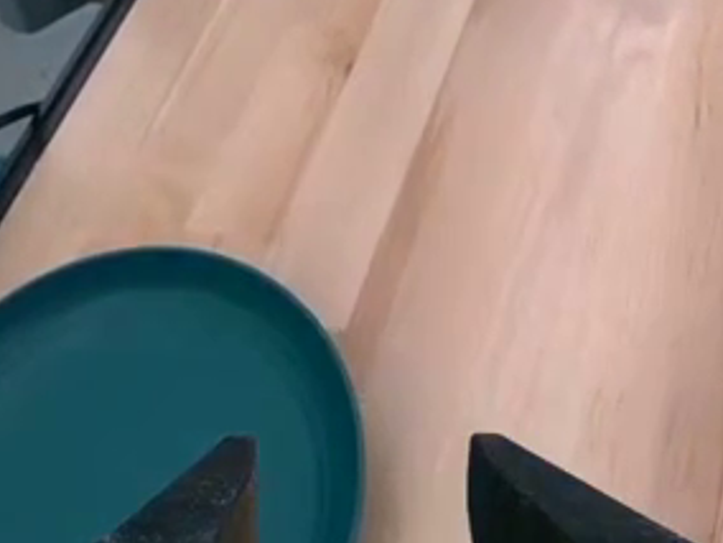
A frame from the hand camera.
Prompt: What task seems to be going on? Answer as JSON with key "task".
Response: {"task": "unclear; the open gripper is over a table, possibly about to pick up or place something"}

Prompt: How far does the surface at (x=594, y=411) lie from the point of view of this shot? (Unit: centimeters) Roughly is fine. Don't use digits.
Response: twenty-eight centimetres

Prompt: More than 10 centimetres between the camera and the dark teal plate located at (x=100, y=460)? Yes or no?
Response: yes

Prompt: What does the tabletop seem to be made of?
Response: Light-coloured wood

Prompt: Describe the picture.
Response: Two dark gripper fingers are seen at the bottom edge above a light wooden table with a dark teal plate on the left.

